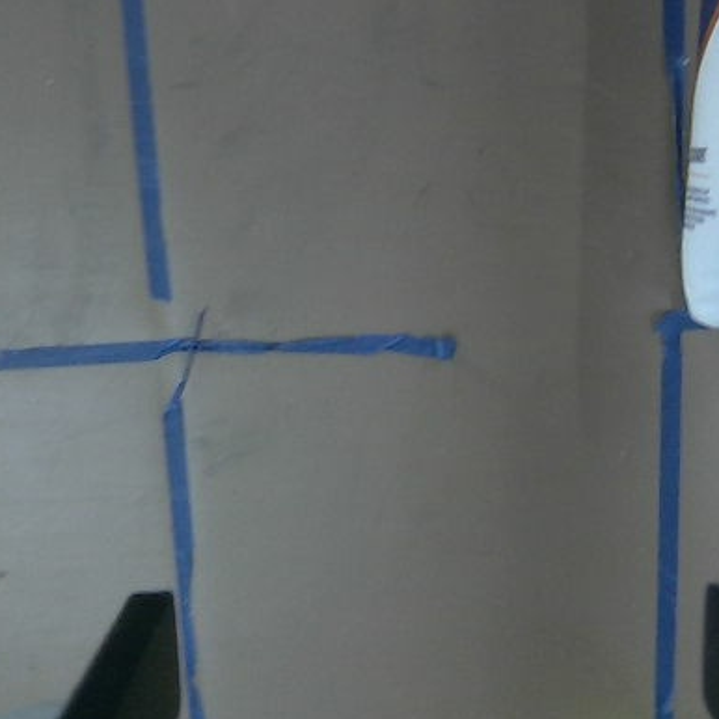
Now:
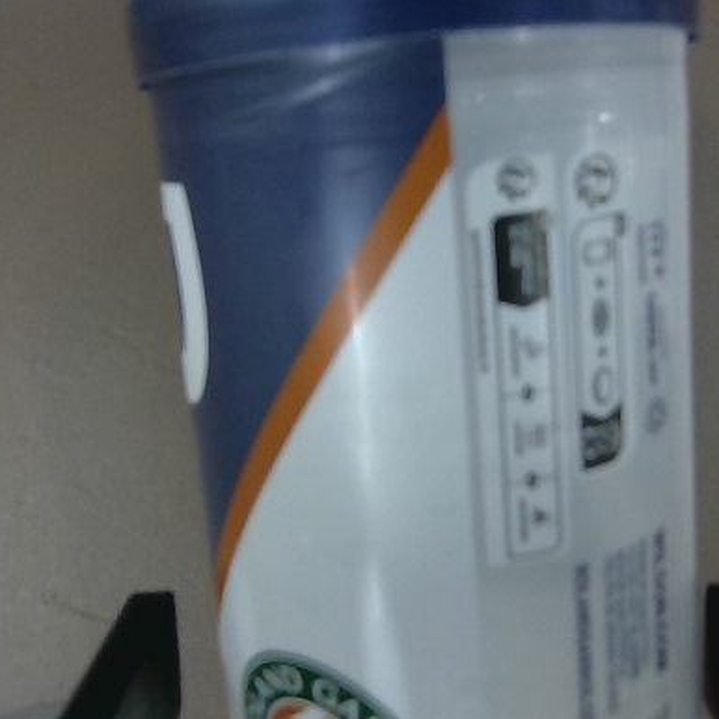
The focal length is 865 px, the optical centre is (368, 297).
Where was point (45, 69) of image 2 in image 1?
out of view
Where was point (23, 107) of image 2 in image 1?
out of view
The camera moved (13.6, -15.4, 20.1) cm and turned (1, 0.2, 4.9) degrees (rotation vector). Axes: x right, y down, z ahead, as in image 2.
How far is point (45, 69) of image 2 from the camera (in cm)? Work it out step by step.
In image 1: out of view, so can't triangulate
Estimated depth ~ 15.6 cm
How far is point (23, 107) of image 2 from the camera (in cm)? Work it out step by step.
In image 1: out of view, so can't triangulate
Estimated depth ~ 15.7 cm
